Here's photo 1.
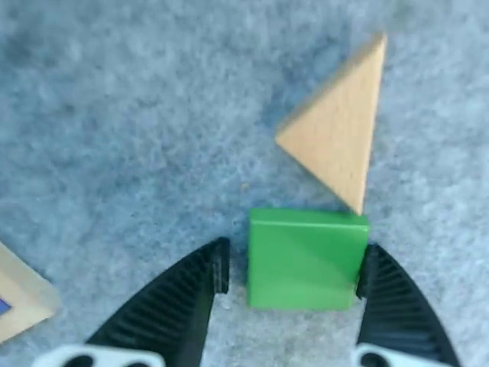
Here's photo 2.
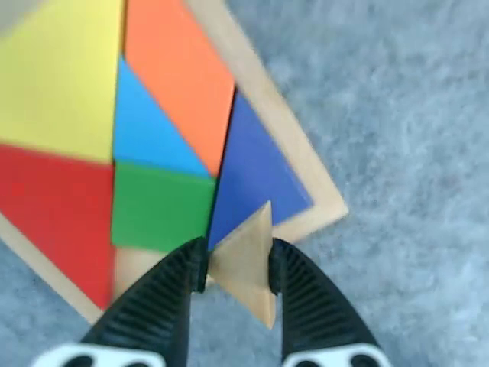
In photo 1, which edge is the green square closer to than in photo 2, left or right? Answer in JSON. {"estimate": "right"}
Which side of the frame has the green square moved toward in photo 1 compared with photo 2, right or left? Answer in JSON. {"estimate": "right"}
